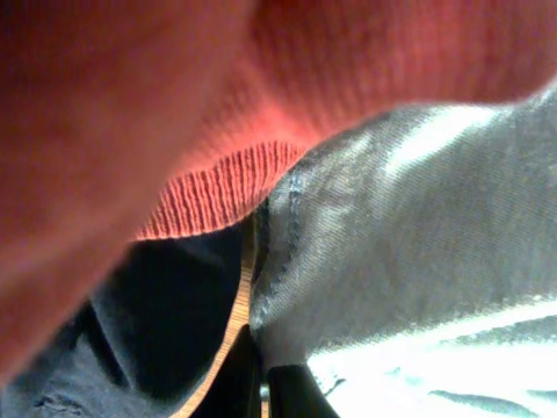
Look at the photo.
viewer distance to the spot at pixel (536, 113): 0.080 meters
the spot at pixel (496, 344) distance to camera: 0.104 meters
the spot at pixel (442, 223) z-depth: 0.091 meters
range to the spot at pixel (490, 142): 0.083 meters
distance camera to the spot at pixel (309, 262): 0.090 meters
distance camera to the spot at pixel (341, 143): 0.085 meters
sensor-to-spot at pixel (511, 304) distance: 0.095 meters
